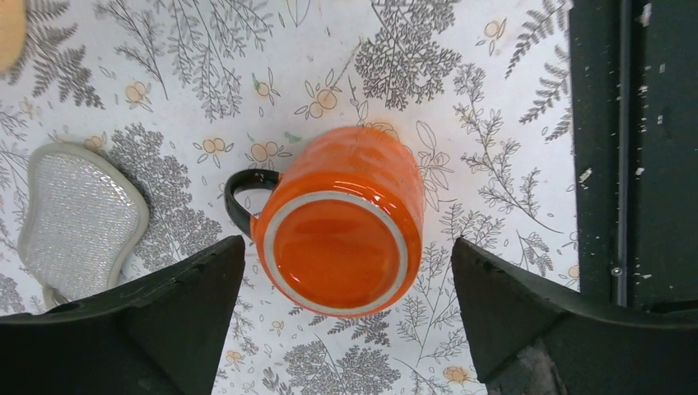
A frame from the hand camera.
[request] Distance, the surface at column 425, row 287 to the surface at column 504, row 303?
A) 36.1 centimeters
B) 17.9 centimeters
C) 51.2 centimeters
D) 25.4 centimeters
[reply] B
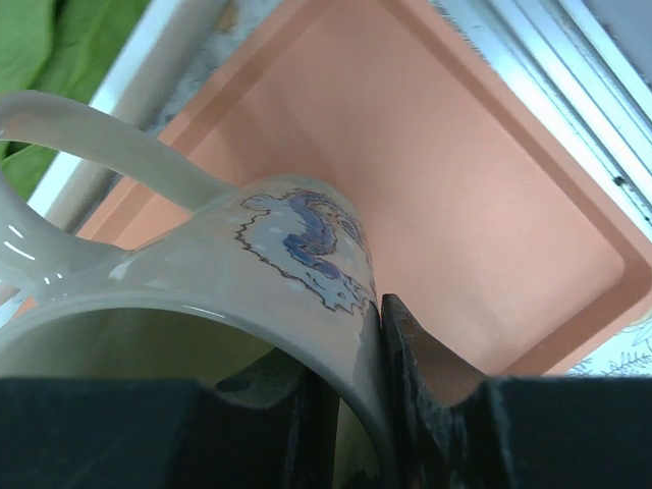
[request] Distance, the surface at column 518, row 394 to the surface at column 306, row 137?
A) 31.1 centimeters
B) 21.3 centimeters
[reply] B
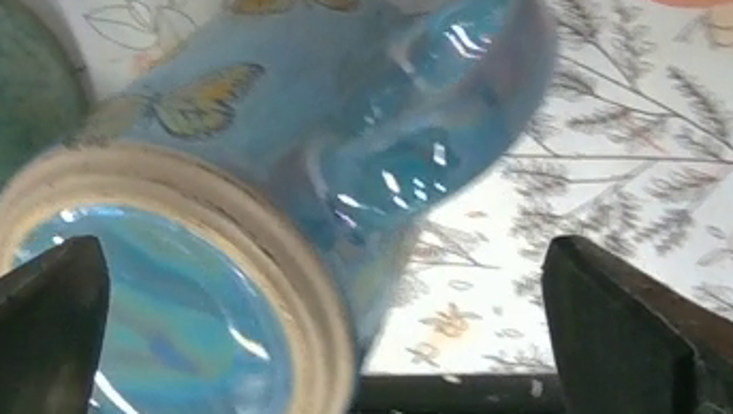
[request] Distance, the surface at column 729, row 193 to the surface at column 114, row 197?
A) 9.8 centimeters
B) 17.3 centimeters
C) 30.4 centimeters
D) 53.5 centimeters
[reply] B
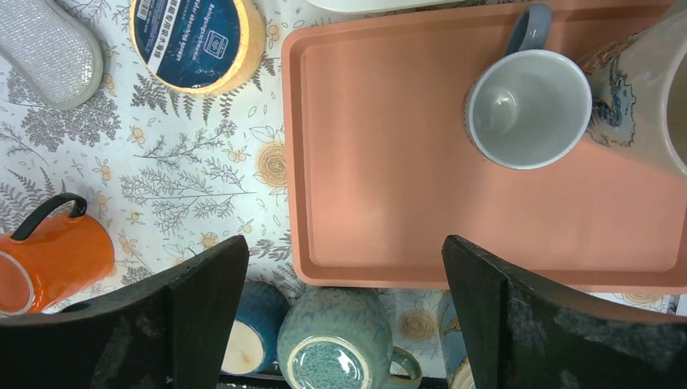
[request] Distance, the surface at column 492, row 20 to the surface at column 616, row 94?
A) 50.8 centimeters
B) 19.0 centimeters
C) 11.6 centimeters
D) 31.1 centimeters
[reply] C
